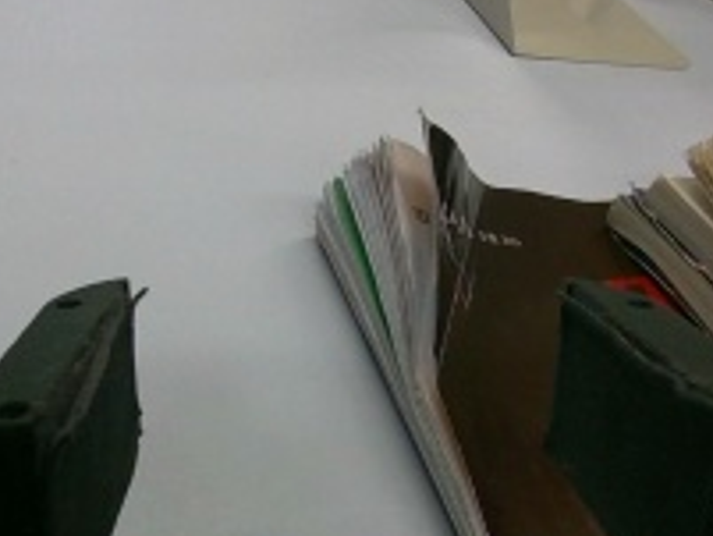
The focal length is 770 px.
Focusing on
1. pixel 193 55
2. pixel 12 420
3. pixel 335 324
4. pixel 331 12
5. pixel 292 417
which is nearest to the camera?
pixel 12 420

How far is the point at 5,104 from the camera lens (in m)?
0.20

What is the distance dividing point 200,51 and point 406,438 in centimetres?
15.4

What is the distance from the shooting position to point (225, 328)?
0.531 feet

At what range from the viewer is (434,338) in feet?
0.49

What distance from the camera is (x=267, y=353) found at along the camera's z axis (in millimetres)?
160

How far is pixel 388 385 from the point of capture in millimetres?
161

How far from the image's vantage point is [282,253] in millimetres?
183

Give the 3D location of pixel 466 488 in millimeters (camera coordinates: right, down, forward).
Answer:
(19, 38, 135)

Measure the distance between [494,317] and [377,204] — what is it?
0.117 feet

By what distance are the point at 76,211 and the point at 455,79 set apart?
0.15 m

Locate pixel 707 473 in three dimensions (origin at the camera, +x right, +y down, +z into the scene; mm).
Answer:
(32, 19, 74)

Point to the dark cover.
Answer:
(523, 385)

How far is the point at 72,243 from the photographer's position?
0.17 metres

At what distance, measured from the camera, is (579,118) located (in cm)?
27.2

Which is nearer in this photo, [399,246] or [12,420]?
[12,420]

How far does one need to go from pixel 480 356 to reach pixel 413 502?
0.113 feet

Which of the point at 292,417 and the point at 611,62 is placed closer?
the point at 292,417
